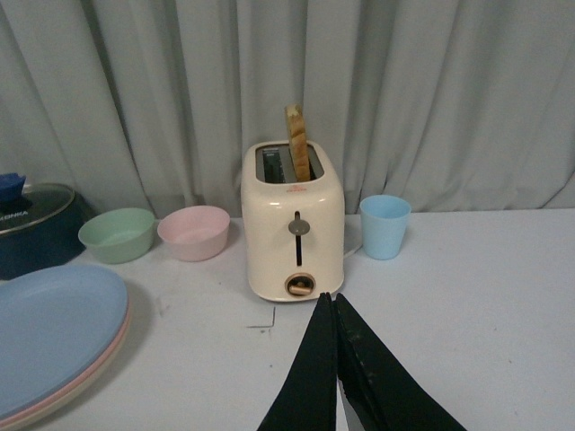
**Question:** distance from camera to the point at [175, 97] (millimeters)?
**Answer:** 547 mm

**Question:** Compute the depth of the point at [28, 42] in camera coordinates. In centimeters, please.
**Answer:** 48.7 cm

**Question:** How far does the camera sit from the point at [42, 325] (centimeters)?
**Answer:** 45.8 cm

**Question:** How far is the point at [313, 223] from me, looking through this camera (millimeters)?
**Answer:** 422 mm

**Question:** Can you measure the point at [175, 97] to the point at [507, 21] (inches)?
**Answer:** 19.2 in

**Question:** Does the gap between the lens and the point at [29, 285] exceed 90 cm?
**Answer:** no

